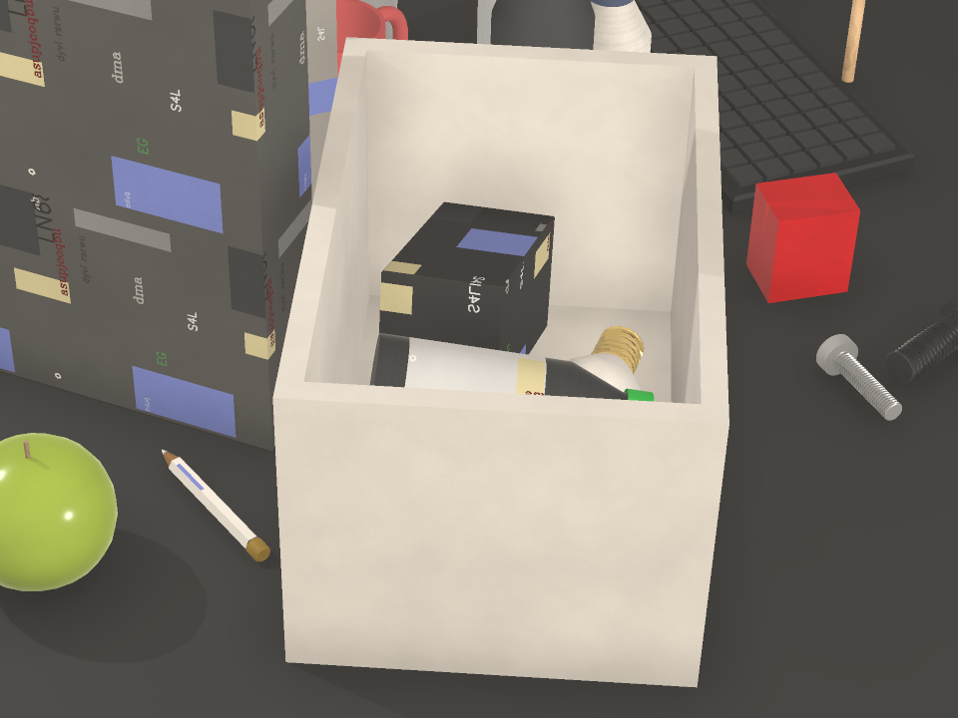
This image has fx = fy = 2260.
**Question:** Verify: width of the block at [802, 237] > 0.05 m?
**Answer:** yes

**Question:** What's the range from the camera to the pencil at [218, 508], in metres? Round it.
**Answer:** 1.2 m

